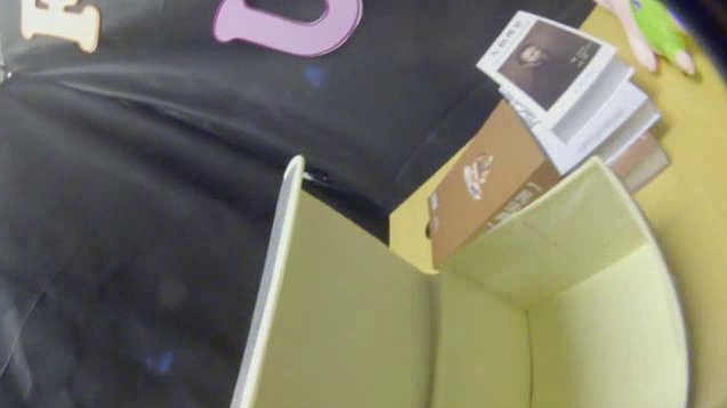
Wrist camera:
Checking: how far is the spot at pixel column 193, row 282 from my camera right now (cm)?
about 64.0 cm
What's the range from the camera to the spot at pixel column 115, row 47 (cm)?
about 79.1 cm
In terms of distance from the camera, by what margin does the spot at pixel column 96, row 162 exceed the spot at pixel column 98, row 228 (cm)?
about 10.6 cm
how much further back is the spot at pixel column 150, row 10 compared to the spot at pixel column 534, row 334
Report lengths in cm.
about 35.7 cm
